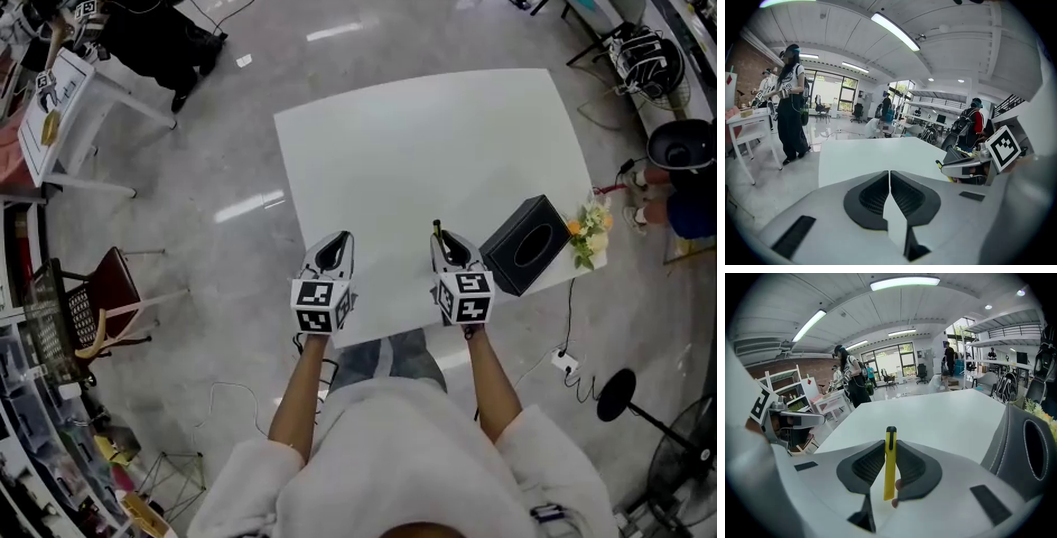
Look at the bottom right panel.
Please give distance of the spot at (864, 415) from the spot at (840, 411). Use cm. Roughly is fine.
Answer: 277
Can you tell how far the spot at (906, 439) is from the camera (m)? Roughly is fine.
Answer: 0.21
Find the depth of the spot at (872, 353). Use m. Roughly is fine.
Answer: 4.35
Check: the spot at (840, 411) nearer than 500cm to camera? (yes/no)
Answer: yes
